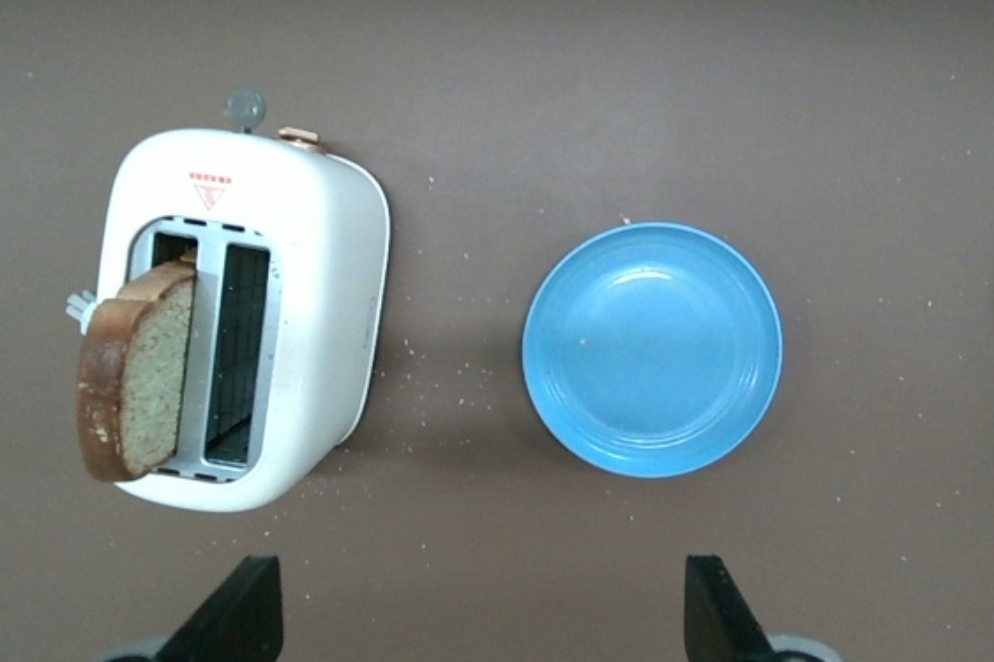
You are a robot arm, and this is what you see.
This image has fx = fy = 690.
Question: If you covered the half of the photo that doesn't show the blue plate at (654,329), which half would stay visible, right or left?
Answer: right

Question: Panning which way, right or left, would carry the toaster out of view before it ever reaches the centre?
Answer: right

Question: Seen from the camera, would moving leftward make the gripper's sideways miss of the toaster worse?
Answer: no

